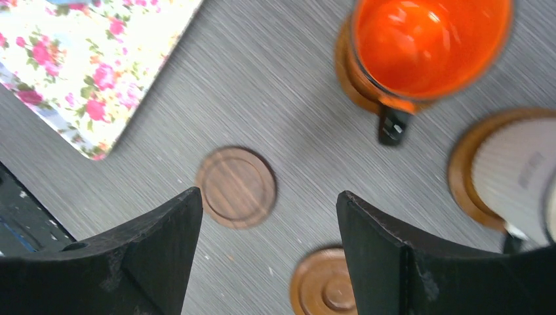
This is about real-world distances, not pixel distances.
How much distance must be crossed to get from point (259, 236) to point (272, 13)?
227 mm

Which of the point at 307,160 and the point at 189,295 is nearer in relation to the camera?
the point at 307,160

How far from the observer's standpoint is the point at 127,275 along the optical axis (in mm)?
74

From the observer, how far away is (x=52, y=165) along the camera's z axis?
356mm

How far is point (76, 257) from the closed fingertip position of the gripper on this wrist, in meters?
0.099

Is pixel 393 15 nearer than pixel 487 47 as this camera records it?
No

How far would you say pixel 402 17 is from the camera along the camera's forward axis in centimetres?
23.8

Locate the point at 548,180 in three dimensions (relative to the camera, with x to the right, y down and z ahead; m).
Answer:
(0.152, 0.011, 0.156)

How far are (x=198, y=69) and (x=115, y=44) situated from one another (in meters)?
0.100

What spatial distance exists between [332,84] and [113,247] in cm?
23.5

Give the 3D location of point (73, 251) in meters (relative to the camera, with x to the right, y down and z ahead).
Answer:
(-0.049, 0.022, 0.068)

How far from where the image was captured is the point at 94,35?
0.306 m

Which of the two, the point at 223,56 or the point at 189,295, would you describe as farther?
the point at 189,295

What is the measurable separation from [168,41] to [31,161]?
0.249 metres

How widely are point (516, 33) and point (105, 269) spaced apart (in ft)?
1.036

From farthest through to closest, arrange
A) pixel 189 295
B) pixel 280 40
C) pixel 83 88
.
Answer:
pixel 189 295, pixel 83 88, pixel 280 40

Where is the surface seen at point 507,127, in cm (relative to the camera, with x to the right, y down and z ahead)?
(18.6, -2.7, 22.3)

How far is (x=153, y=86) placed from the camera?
1.003 feet

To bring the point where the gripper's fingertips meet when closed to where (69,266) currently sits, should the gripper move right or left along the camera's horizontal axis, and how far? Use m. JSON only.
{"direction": "left", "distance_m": 0.036}

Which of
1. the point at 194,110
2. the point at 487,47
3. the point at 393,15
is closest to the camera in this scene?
the point at 487,47

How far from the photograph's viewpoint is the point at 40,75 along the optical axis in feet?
1.085

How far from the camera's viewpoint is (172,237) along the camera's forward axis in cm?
10.6

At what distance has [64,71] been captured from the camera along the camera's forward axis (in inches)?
12.71

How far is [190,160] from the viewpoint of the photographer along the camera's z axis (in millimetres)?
313

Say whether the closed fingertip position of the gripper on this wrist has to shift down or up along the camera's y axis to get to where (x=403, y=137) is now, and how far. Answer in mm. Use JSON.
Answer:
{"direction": "up", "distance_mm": 34}

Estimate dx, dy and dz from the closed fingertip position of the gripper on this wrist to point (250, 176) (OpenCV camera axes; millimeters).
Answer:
(-22, -2, 146)

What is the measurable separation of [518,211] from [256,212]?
0.215 m
